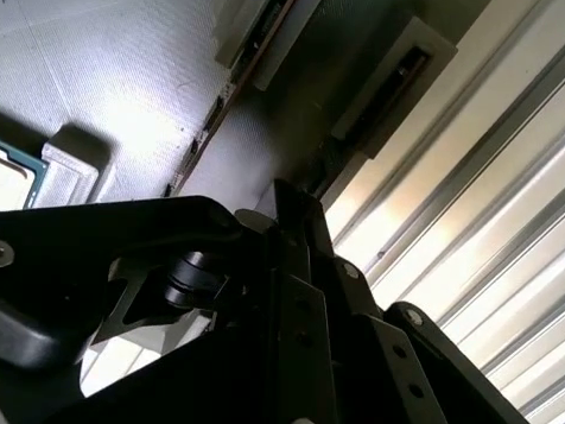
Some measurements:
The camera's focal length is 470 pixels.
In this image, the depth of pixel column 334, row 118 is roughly 14.8 centimetres.
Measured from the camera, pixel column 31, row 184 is 14.1 centimetres away.
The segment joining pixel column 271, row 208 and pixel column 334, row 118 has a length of 3.5 centimetres.
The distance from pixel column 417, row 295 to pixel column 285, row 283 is 11.3 centimetres.
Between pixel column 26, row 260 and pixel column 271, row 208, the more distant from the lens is pixel column 271, row 208.
